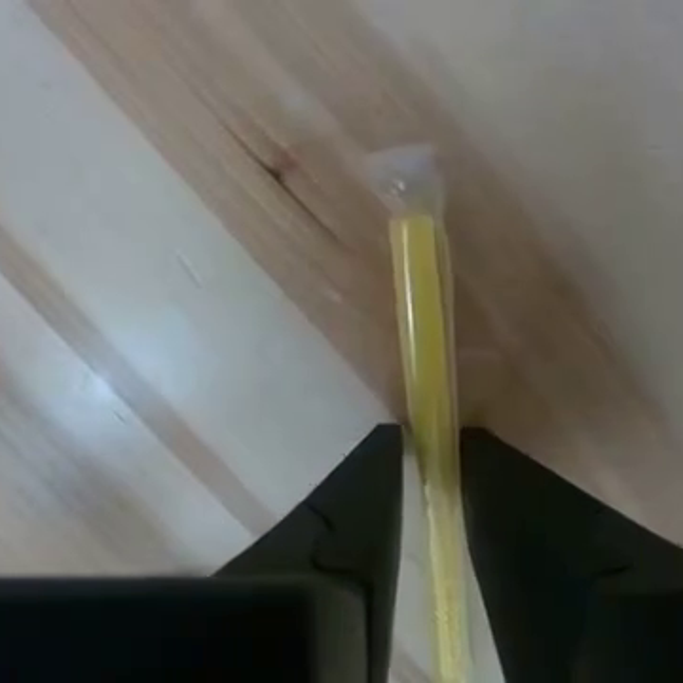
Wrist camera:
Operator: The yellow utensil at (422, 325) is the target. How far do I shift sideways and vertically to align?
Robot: left: 0.4 centimetres and up: 2.8 centimetres
